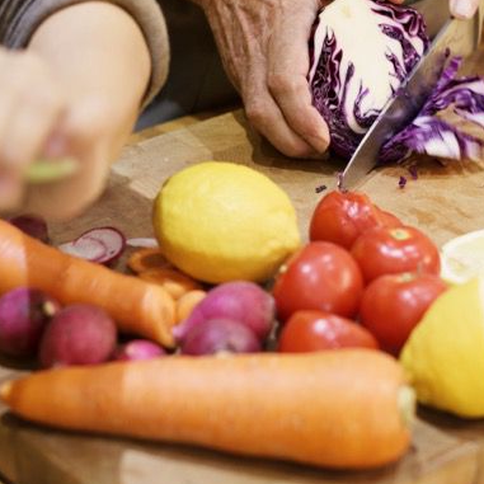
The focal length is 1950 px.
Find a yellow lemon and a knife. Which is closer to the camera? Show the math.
Yellow lemon: at (225, 222), depth ~ 99.9 cm
Knife: at (422, 80), depth ~ 121.7 cm
Comparison: 99.9 < 121.7
Closer: yellow lemon
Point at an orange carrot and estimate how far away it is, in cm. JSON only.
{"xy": [235, 403], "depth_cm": 89.4}
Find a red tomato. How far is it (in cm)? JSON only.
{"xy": [322, 333], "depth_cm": 92.5}
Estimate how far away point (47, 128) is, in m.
0.791
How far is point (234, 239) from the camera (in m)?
0.996
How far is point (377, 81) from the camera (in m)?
1.177
